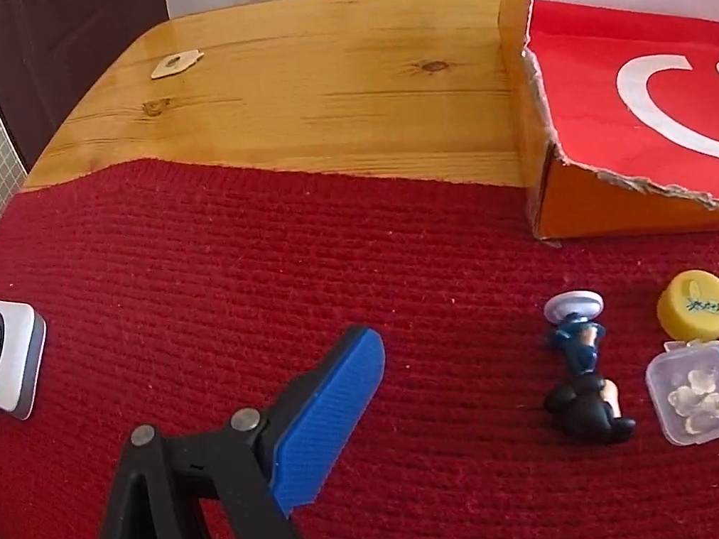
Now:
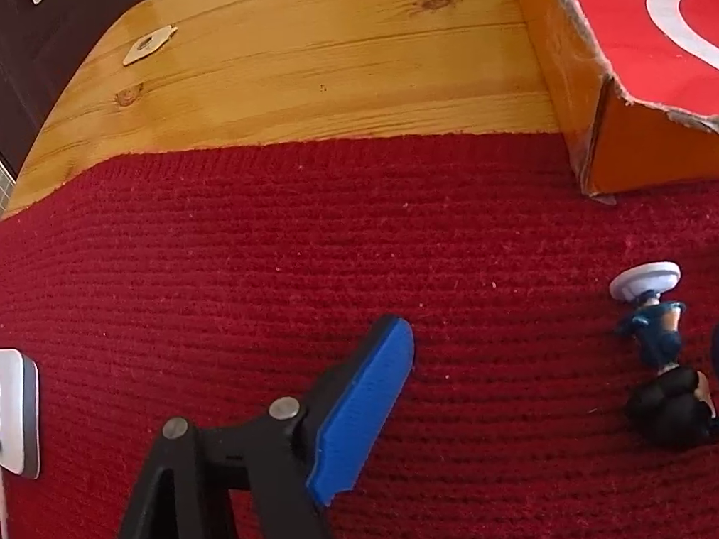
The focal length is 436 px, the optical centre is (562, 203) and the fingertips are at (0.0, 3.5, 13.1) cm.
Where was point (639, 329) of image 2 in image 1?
[561, 342]
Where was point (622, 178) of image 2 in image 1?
[566, 227]
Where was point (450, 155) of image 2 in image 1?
[431, 197]
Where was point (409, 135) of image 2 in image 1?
[399, 178]
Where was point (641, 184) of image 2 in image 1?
[584, 233]
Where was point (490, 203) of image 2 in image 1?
[458, 238]
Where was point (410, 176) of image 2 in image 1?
[396, 211]
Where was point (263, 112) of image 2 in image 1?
[279, 143]
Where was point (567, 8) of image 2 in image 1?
[533, 84]
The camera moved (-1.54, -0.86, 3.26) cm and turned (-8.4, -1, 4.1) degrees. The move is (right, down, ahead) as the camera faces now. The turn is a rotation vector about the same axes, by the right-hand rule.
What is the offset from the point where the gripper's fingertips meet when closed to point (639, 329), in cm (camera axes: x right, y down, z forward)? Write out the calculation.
In image 1: (561, 342)
Lens distortion: small
Without the rotation = (561, 342) rotated by (8.4, 1, -4.1) degrees = (576, 274)
Shift in x = 576 - 639 = -63 px
Pixels from centre = 576 - 562 = 14 px
Depth = (focal length * move right - pixels from centre * move ahead) / shift = (436 * (-1.54) - 14 * 3.26) / (-63) = (-671.44 - 45.64) / (-63) = -717.08 / (-63) = 11.4 cm
Right of the camera = (x - centre x) * depth / focal length = (639 - 562) * 11.4 / 436 = 2.0 cm
Down from the camera = (y - centre y) * depth / focal length = (329 - 203) * 11.4 / 436 = 3.3 cm
Offset = (right, down, depth) - fingertips = (2.0, 3.3, 11.4) - (0.0, 3.5, 13.1) = (2.0, -0.2, -1.7) cm
Is that point where the fingertips would close? maybe
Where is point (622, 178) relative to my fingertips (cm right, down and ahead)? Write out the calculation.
In image 1: (566, 227)
Lens distortion: small
Without the rotation = (566, 227) rotated by (8.4, 1, -4.1) degrees = (573, 162)
Shift in x = 573 - 622 = -49 px
Pixels from centre = 573 - 562 = 11 px
Depth = (focal length * move right - pixels from centre * move ahead) / shift = (436 * (-1.54) - 11 * 3.26) / (-49) = (-671.44 - 35.86) / (-49) = -707.3 / (-49) = 14.4 cm
Right of the camera = (x - centre x) * depth / focal length = (622 - 562) * 14.4 / 436 = 2.0 cm
Down from the camera = (y - centre y) * depth / focal length = (178 - 203) * 14.4 / 436 = -0.8 cm
Offset = (right, down, depth) - fingertips = (2.0, -0.8, 14.4) - (0.0, 3.5, 13.1) = (2.0, -4.3, 1.3) cm
Is that point where the fingertips would close? no
